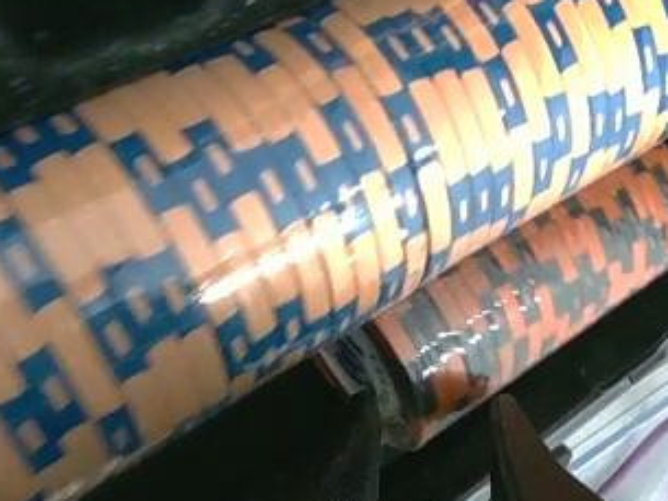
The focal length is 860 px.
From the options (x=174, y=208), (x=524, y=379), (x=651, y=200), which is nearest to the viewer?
(x=174, y=208)

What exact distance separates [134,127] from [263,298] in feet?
0.068

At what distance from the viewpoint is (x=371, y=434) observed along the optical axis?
0.130m

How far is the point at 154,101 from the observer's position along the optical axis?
0.089 metres

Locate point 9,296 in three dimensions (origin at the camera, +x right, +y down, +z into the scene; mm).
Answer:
(-28, 4, 80)

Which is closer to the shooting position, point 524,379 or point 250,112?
point 250,112

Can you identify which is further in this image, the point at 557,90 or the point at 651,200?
the point at 651,200

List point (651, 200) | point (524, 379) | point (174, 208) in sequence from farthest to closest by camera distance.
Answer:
point (524, 379), point (651, 200), point (174, 208)

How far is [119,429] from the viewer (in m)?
0.087

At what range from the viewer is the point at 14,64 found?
3.25 inches

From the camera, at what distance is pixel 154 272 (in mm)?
84

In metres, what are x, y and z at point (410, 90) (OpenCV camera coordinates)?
(0.009, -0.017, 0.095)

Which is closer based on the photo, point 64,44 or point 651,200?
point 64,44

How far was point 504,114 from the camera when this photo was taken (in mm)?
99

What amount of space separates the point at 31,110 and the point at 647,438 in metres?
0.419

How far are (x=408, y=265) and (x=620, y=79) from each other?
0.120ft

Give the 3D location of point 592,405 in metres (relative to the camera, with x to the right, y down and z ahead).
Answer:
(0.055, 0.033, 0.177)

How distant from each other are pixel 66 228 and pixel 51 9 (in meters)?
0.021

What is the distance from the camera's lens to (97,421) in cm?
8.5

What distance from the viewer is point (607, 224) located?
143mm

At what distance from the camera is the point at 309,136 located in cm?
9.1

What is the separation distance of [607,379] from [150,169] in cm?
12.5

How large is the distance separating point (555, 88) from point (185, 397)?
5.5cm
